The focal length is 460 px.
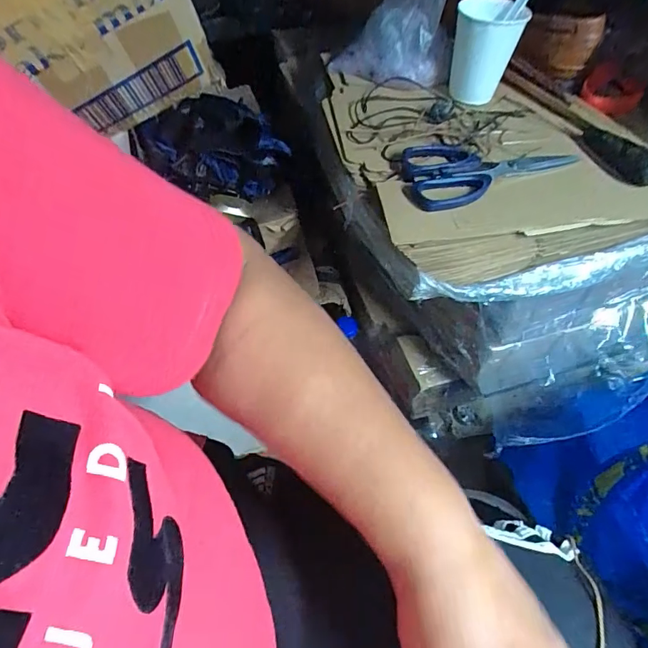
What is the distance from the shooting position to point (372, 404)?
0.819ft

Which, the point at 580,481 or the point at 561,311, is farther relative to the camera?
the point at 580,481

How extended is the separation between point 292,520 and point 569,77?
1.791 feet

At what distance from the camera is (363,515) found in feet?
0.785

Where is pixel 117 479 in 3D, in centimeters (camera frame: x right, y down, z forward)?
(-6.5, 4.9, 14.7)

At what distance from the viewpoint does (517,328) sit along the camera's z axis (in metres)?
0.486

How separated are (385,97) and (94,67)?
0.975 feet

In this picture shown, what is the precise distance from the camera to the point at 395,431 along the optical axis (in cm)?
24.6

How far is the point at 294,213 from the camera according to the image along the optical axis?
1.805 feet

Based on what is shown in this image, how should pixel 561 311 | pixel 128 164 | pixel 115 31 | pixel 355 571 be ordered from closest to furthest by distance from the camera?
1. pixel 128 164
2. pixel 355 571
3. pixel 115 31
4. pixel 561 311

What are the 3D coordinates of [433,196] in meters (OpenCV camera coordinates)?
(0.103, -0.120, 0.437)

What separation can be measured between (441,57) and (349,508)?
49.7cm

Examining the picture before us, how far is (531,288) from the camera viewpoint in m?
0.435

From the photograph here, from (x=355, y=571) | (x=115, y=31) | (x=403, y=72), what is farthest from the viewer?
(x=403, y=72)

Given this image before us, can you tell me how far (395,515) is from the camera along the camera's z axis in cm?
23.3

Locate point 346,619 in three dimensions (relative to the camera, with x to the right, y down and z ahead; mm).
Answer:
(14, 185, 291)

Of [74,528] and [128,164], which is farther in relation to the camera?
[128,164]

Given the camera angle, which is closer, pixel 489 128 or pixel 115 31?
pixel 115 31

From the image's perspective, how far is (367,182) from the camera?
1.542 feet

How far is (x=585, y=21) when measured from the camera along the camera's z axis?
482mm

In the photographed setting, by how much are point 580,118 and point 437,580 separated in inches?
19.31

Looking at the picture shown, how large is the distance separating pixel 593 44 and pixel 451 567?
1.800ft

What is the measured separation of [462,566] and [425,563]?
0.017 meters
